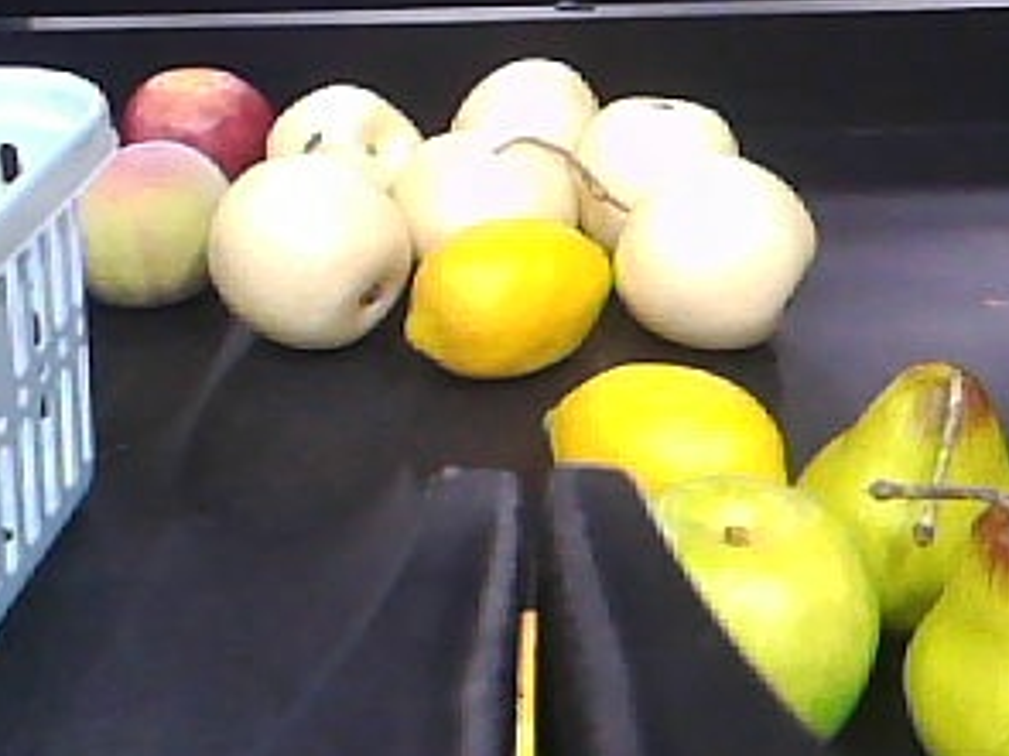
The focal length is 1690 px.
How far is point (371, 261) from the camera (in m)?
0.709
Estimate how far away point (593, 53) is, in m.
0.932
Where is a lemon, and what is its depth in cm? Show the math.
Location: (507, 295)
Endpoints: (408, 299), (607, 299)
Apparent size = 607 - 408 = 199 px
Real size: about 8.2 cm
Depth = focal length * real size / apparent size = 1690 * 8.2 / 199 = 69.6 cm
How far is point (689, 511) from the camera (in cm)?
50.0
